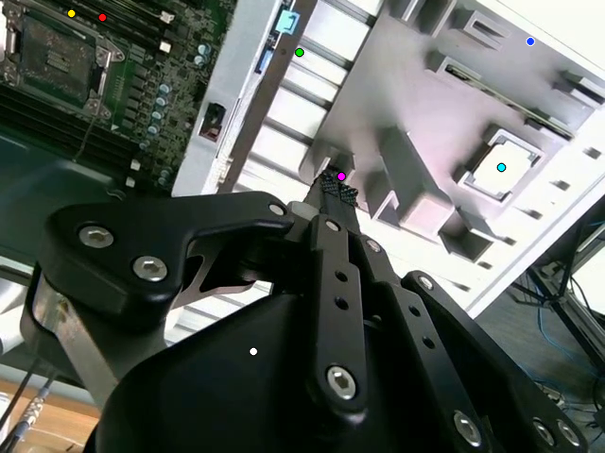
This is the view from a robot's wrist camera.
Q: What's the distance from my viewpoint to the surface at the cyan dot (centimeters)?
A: It's roughly 35.7 centimetres from the lens.
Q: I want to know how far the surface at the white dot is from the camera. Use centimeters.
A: 7.0 centimetres or so.
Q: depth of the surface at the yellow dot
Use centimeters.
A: Around 30.1 centimetres.
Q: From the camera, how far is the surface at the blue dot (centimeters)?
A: 31.3 centimetres, roughly.
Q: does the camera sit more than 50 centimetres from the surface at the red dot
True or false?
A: False
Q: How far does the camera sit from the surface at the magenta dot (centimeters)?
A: Somewhere near 35.3 centimetres.
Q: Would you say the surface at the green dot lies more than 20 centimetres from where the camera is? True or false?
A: True
